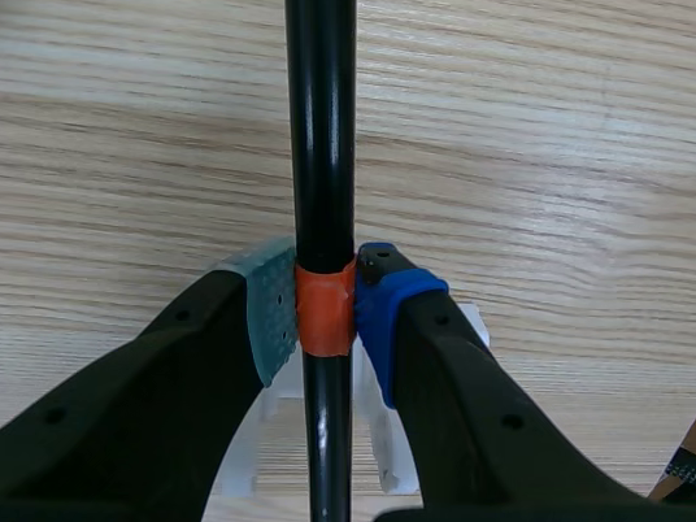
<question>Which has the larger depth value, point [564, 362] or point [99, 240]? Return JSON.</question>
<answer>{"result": "point [564, 362]"}</answer>
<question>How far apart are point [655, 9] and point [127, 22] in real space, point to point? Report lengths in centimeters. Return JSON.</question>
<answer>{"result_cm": 14.2}</answer>
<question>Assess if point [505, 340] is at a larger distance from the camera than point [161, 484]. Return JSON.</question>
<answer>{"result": true}</answer>
